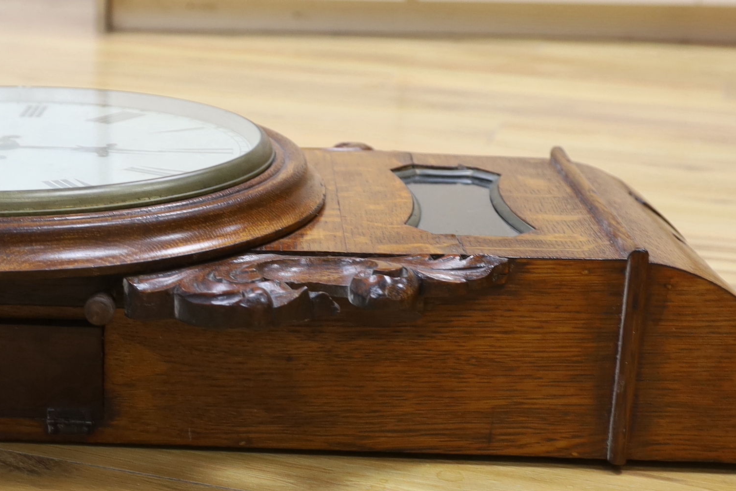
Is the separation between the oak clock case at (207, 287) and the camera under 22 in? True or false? False.
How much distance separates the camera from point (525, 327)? 39.2 in.
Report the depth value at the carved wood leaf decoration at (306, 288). 37.2 in.
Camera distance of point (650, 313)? 38.9 in.
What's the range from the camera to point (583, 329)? 39.2 in.
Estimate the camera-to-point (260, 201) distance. 39.6 in.
